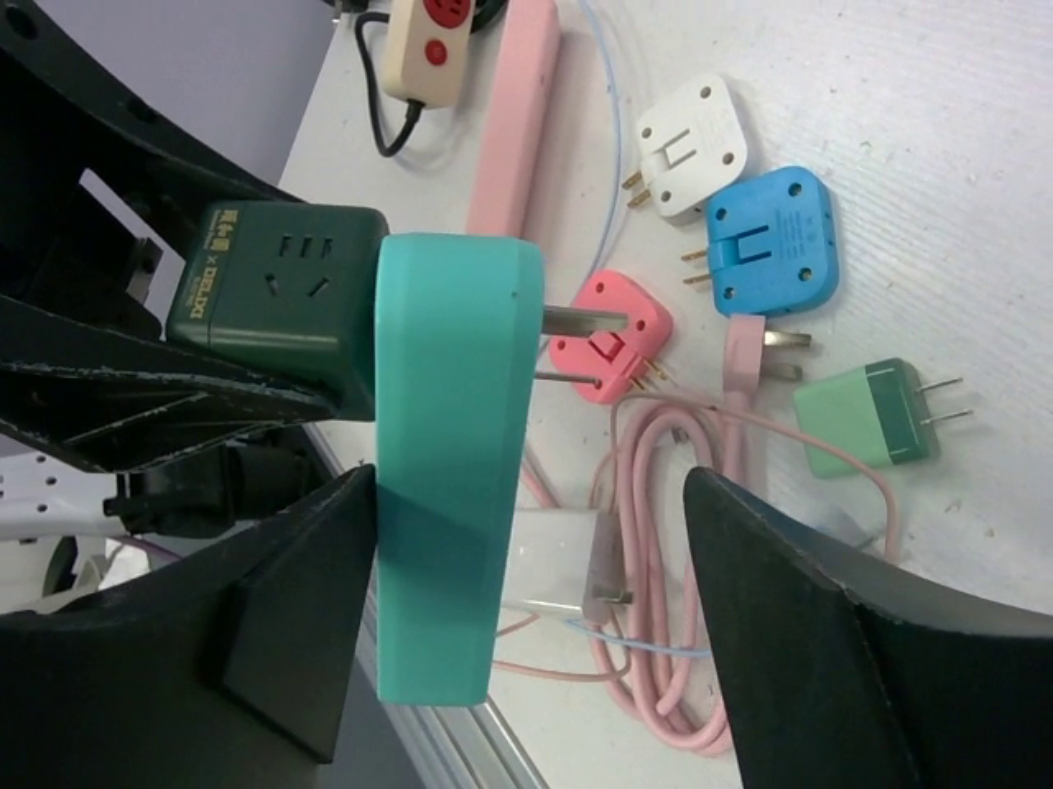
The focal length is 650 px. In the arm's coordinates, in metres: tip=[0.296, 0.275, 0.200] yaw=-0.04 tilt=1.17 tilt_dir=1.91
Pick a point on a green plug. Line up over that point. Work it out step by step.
Green plug: at (867, 411)
Where the gripper would land: (533, 482)
Gap right in the image ≈ 0.033 m
Gap up in the image ≈ 0.029 m
Image right, in the arm's axes = (cos(yaw), sin(yaw)) = (cos(-0.04), sin(-0.04)) = (0.999, -0.040)
Image up, in the arm's axes = (-sin(yaw), cos(yaw)) = (0.040, 0.999)
Move = gap right × image right + gap up × image up = 0.033 × (0.999, -0.040) + 0.029 × (0.040, 0.999) = (0.034, 0.028) m
Goal = tip + move = (0.296, 0.275) + (0.034, 0.028) = (0.330, 0.303) m
Length of the move = √(0.034² + 0.028²) = 0.044 m
Lined up before moving (within 0.02 m)? 0.044 ≥ 0.02, so no
